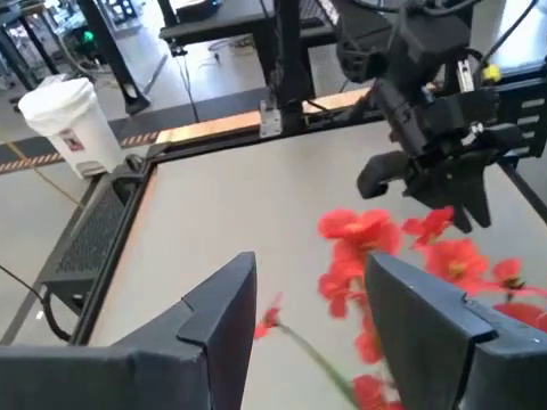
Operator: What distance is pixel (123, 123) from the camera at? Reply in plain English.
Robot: Pixel (123, 123) sits 326 cm from the camera.
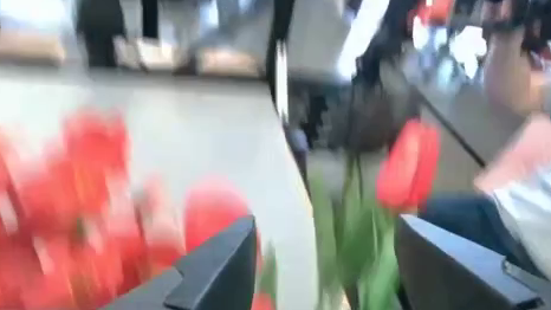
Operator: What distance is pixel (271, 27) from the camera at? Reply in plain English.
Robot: Pixel (271, 27) sits 84 cm from the camera.
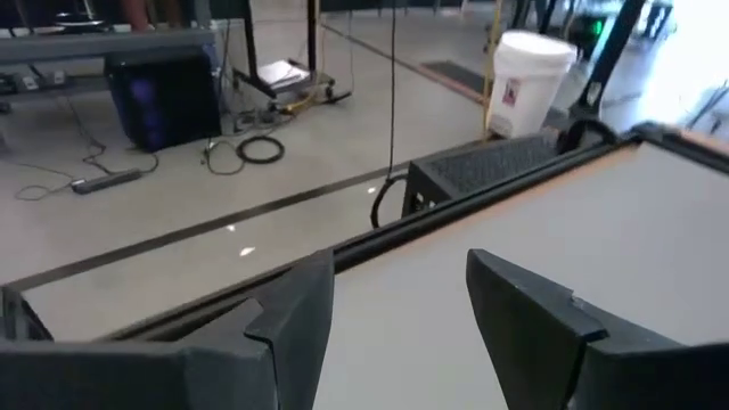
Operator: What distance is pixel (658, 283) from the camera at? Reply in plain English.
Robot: Pixel (658, 283) sits 38 cm from the camera.
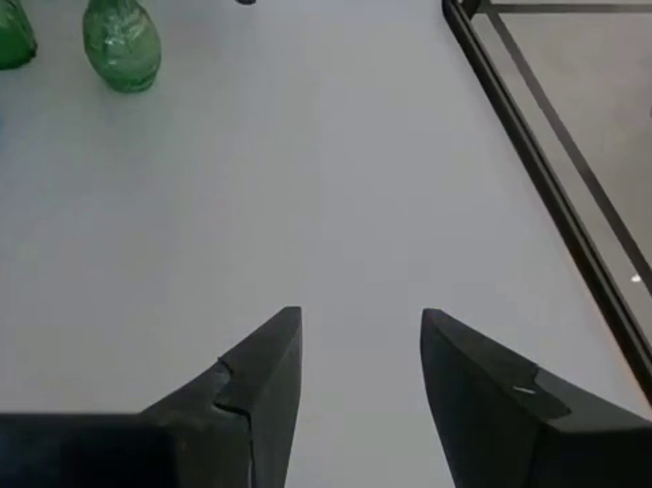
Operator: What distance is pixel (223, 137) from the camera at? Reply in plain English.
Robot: Pixel (223, 137) sits 48 cm from the camera.
